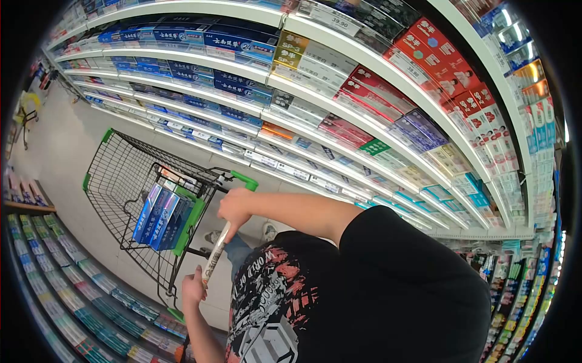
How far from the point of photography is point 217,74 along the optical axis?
1.756ft

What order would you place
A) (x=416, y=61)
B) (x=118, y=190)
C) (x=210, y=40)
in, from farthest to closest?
(x=118, y=190) > (x=210, y=40) > (x=416, y=61)

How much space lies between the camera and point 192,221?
67.2 centimetres

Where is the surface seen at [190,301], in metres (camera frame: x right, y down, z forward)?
(-0.269, 0.306, 0.385)

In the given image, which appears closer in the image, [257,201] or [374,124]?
[257,201]

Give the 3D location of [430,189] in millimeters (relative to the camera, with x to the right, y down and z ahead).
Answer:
(751, 5, 793)

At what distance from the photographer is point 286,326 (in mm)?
213

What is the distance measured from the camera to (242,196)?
48.1cm

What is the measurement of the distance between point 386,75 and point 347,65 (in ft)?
0.331

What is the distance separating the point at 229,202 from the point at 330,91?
1.381 ft

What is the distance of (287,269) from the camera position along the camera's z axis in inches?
13.11

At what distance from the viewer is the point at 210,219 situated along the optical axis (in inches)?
50.31

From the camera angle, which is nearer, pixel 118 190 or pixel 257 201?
pixel 257 201

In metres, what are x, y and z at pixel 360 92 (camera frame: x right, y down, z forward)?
(0.196, -0.265, 0.439)

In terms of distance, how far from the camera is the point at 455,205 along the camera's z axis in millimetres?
798

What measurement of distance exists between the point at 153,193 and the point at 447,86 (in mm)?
890

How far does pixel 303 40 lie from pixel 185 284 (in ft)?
2.325

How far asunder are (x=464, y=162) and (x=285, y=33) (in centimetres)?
74.5

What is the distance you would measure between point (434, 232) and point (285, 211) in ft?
5.480

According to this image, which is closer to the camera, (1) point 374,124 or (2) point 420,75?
(2) point 420,75

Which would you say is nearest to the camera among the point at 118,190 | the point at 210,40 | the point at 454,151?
the point at 210,40

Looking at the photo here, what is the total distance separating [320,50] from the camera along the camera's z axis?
0.350 metres

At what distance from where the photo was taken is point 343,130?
0.655 meters
